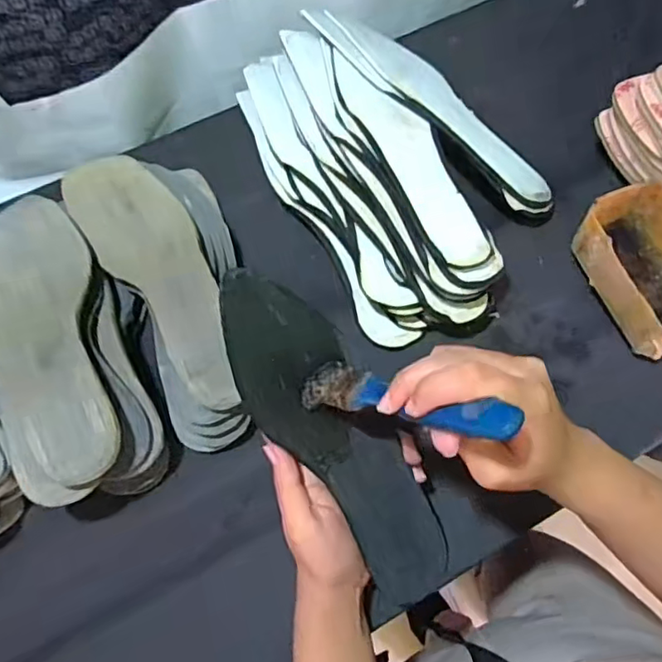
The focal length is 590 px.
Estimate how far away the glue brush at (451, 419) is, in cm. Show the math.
Edge pixels: (305, 382), (524, 420)
Actual span across the line of sight ≈ 11.7 cm
Span in the image = √((524 - 305)² + (420 - 382)²) = 222 px
Distance from the camera = focal length × actual span / span in the image = 590 × 11.7 / 222 = 31.1 cm
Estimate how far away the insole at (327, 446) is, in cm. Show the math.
Edge pixels: (231, 269), (425, 594)
Actual span across the line of sight ≈ 24.7 cm
Span in the image = √((425 - 231)² + (594 - 269)²) = 378 px
Distance from the camera = focal length × actual span / span in the image = 590 × 24.7 / 378 = 38.6 cm
